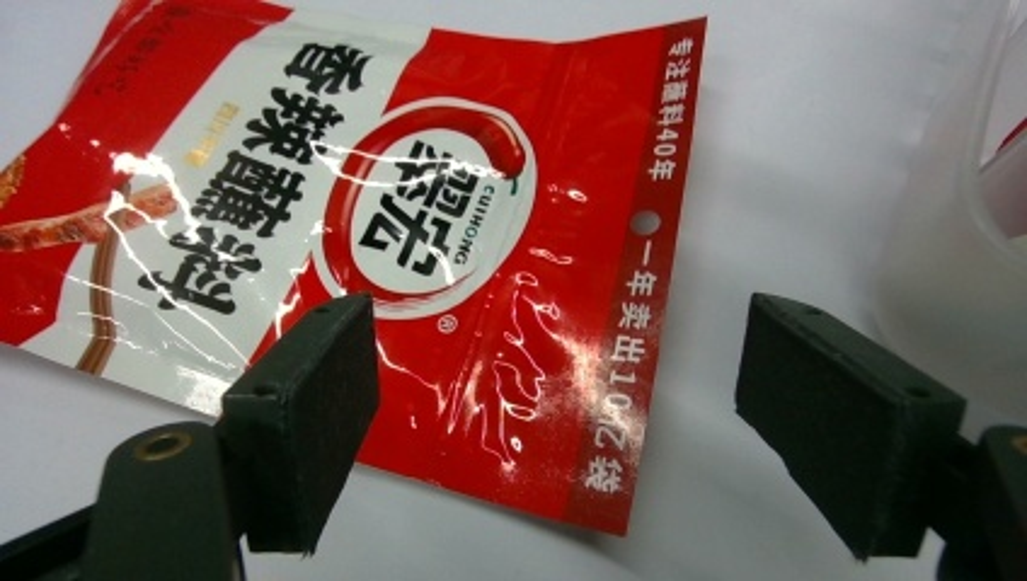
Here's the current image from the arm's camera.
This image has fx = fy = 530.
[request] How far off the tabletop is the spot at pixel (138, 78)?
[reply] 1.8 cm
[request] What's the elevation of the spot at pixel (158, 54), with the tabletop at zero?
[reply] 1.7 cm
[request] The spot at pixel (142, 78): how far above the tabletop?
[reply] 1.8 cm
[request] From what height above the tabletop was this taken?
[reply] 12.8 cm
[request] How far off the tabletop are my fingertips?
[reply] 2.6 cm
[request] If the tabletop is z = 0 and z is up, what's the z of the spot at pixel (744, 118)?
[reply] 0.0 cm
